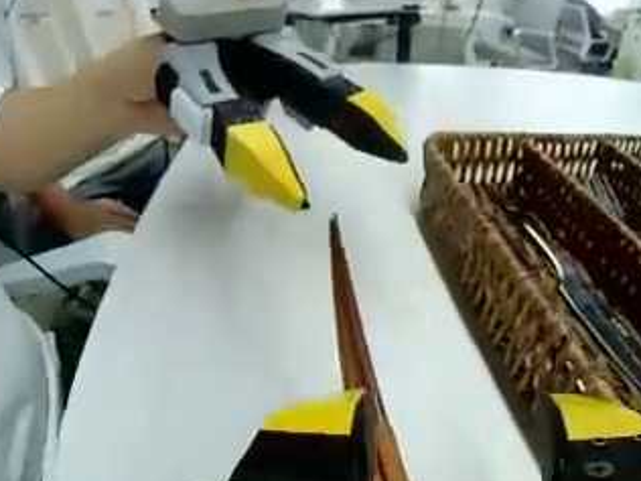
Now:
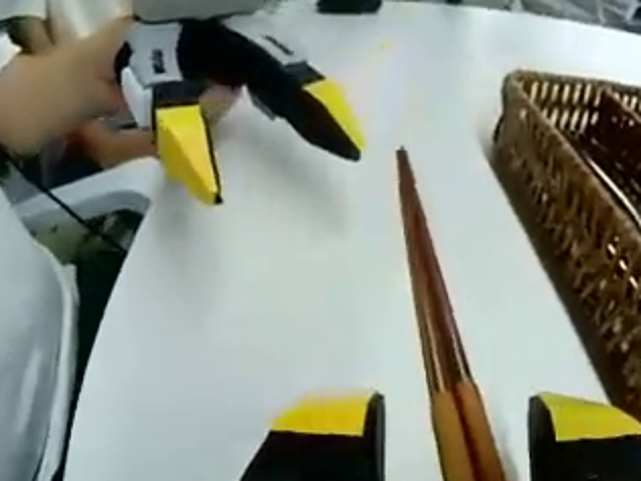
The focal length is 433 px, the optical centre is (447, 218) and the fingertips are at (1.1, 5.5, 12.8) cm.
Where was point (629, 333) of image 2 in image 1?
[537, 371]
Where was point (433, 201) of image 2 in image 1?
[359, 266]
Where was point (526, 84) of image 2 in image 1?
[446, 145]
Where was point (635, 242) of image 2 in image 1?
[529, 290]
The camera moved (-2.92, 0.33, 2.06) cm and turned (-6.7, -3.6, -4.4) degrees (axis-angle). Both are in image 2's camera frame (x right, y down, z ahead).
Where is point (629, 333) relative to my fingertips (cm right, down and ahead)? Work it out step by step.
In image 1: (537, 371)
Lens distortion: too large to triangulate
Depth by eye ~ 15.4 cm
Right of the camera ~ 7.1 cm
Down from the camera ~ 4.5 cm
Offset = (right, down, depth) - fingertips = (7.1, 4.5, 15.4) - (1.1, 5.5, 12.8) = (6.0, -1.0, 2.6) cm
Between the fingers? no
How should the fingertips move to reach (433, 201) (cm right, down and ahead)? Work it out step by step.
In image 1: (359, 266)
Lens distortion: small
Corrected for the turn = (359, 266) rotated by (6.7, 3.6, 4.4) degrees = (386, 209)
Disparity in x = 386 - 433 = -47 px
Pixels from centre = 386 - 447 = -61 px
Depth = (focal length * move right - pixels from centre * move ahead) / disparity = (433 * (-2.92) - (-61) * 2.06) / (-47) = (-1264.36 - (-125.66)) / (-47) = -1138.7 / (-47) = 24.2 cm
Right of the camera = (x - centre x) * depth / focal length = (433 - 447) * 24.2 / 433 = -0.8 cm
Down from the camera = (y - centre y) * depth / focal length = (201 - 218) * 24.2 / 433 = -1.0 cm
Offset = (right, down, depth) - fingertips = (-0.8, -1.0, 24.2) - (1.1, 5.5, 12.8) = (-1.9, -6.5, 11.4) cm
Between the fingers? no
